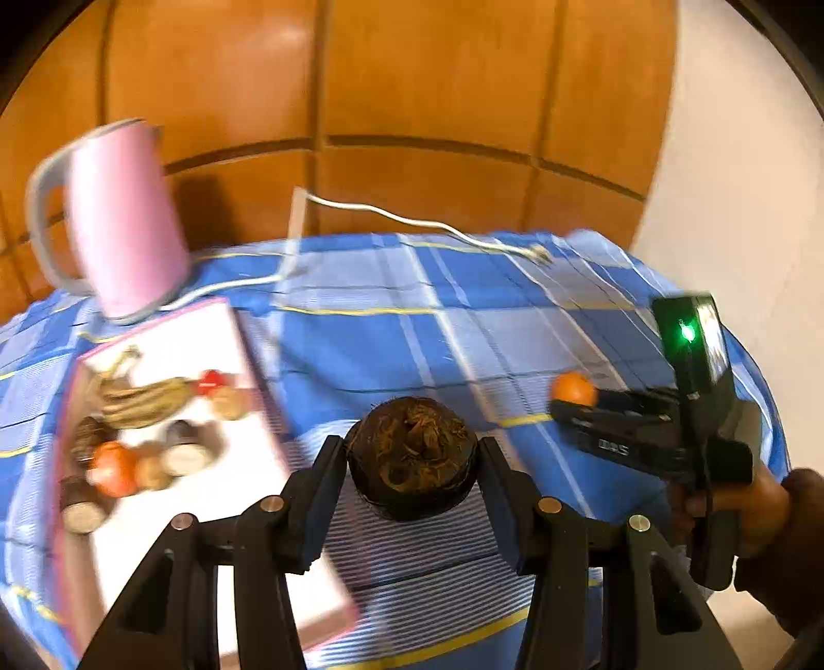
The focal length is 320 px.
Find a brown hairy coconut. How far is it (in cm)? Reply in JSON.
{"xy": [412, 456], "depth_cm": 9.5}
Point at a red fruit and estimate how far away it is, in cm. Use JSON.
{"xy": [211, 382], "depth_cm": 20.0}
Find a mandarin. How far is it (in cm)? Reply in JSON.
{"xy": [574, 388], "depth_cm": 23.8}
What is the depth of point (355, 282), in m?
0.362
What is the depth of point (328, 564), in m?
0.141
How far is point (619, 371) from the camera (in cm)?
29.7
